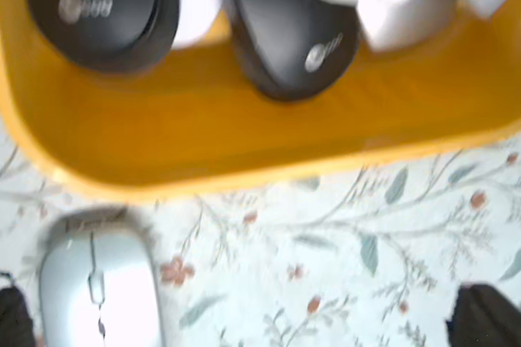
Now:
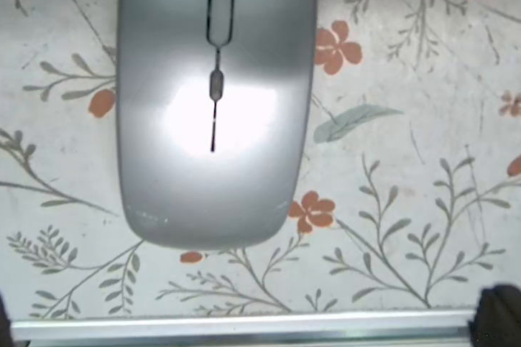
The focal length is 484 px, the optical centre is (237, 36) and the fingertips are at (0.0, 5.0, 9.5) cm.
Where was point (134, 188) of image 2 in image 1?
out of view
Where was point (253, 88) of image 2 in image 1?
[124, 321]
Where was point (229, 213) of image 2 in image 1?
out of view
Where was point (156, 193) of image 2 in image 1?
out of view
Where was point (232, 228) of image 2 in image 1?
out of view
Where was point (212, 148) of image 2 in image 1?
out of view
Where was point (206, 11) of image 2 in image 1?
[88, 285]
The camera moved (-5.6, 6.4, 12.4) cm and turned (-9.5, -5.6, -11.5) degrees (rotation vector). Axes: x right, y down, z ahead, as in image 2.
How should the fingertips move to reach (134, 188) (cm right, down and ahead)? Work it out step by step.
Match in image 1: out of view, so can't triangulate
Depth: about 14.4 cm
Right of the camera: about -3.1 cm
Down from the camera: about 4.2 cm
Offset = (right, down, depth) - fingertips = (-3.1, 4.2, 14.4) - (0.0, 5.0, 9.5) = (-3.1, -0.8, 4.9) cm
Between the fingers? no
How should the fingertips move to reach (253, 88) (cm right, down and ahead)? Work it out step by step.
Match in image 1: (124, 321)
Lens distortion: small
Without the rotation = (124, 321) rotated by (9.5, 5.6, 11.5) degrees = (138, 197)
Shift in x = 138 - 253 = -115 px
Pixels from centre = 138 - 237 = -99 px
Depth = (focal length * move right - pixels from centre * move ahead) / shift = (484 * (-5.6) - (-99) * 12.4) / (-115) = (-2710.4 - (-1227.6)) / (-115) = -1482.8 / (-115) = 12.9 cm
Right of the camera = (x - centre x) * depth / focal length = (253 - 237) * 12.9 / 484 = 0.4 cm
Down from the camera = (y - centre y) * depth / focal length = (88 - 36) * 12.9 / 484 = 1.4 cm
Offset = (right, down, depth) - fingertips = (0.4, 1.4, 12.9) - (0.0, 5.0, 9.5) = (0.4, -3.6, 3.4) cm
Between the fingers? no
